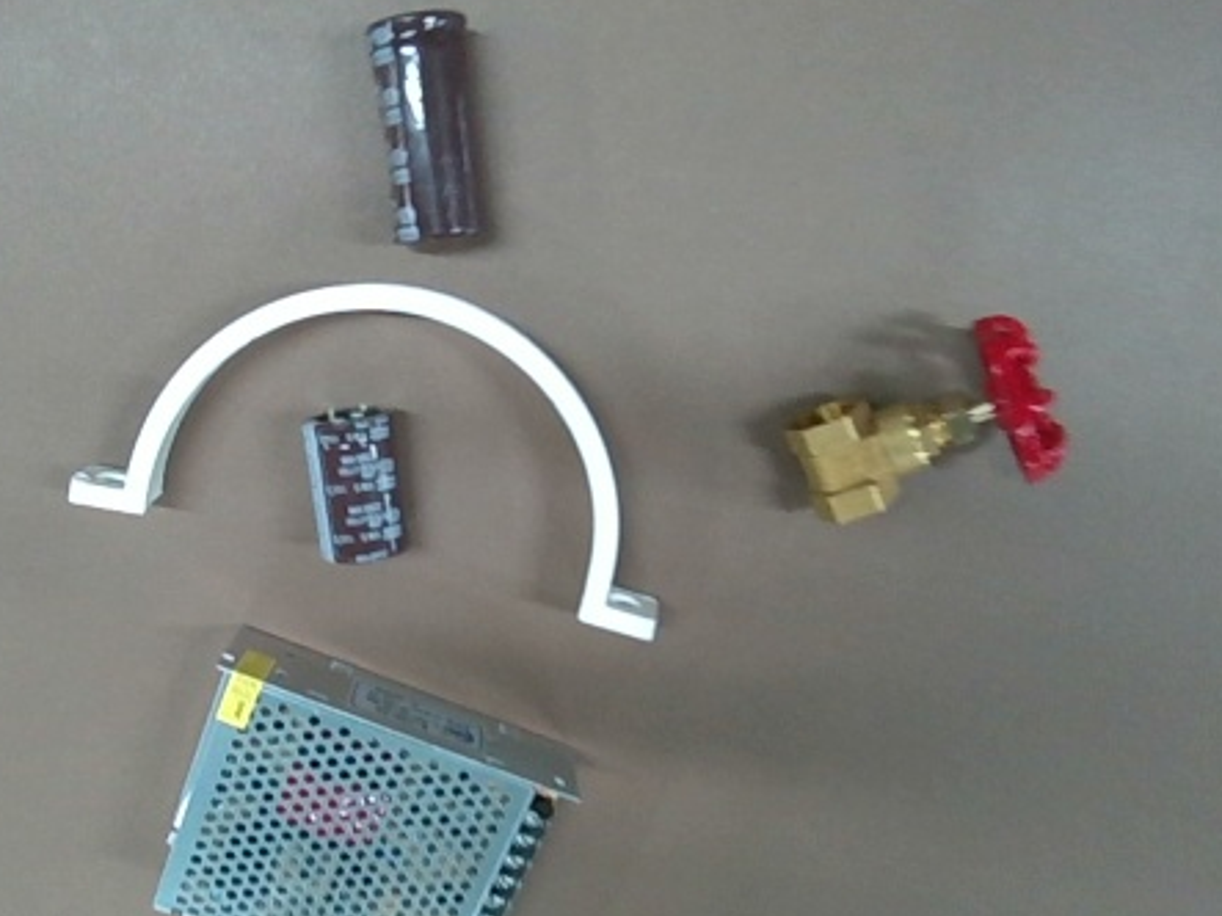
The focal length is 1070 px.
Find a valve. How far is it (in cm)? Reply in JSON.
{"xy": [859, 448], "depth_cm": 33.3}
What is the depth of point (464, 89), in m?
0.309
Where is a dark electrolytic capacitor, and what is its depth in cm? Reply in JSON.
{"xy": [417, 48], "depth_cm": 30.1}
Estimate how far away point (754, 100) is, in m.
0.324
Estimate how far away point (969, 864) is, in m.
0.402
